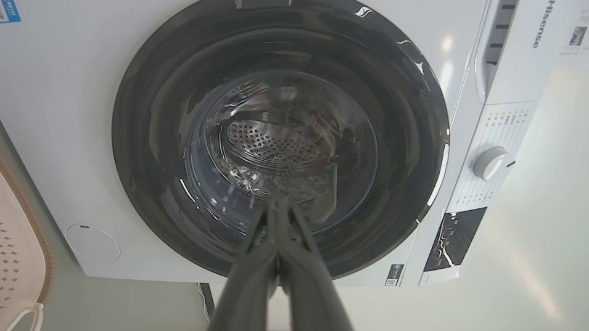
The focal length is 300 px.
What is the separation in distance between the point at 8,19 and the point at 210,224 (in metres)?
0.418

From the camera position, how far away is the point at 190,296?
1422 mm

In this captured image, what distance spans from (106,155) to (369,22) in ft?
1.472

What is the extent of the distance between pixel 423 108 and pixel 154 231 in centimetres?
47.5

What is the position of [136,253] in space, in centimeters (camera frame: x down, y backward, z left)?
(18.3, -61.7, 33.1)

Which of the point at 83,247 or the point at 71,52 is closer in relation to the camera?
the point at 71,52

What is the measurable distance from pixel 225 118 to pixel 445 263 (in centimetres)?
53.9

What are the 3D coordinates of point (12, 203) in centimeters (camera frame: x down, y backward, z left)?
(5.2, -39.5, 38.9)

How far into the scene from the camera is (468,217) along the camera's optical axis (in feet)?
1.928

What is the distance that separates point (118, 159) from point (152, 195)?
0.077m

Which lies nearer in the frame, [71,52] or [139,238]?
[71,52]

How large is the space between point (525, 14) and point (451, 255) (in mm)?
446

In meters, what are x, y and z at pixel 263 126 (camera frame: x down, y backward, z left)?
(-0.066, -0.520, 0.054)

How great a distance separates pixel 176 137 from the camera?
1.531 feet

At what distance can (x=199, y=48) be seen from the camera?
1.292 feet

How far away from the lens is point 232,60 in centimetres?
41.2

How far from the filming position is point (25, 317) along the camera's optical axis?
0.417 metres

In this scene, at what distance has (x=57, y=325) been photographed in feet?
2.004

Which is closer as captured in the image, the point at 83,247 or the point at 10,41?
the point at 10,41

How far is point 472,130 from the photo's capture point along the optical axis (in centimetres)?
49.4

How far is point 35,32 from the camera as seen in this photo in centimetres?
41.2
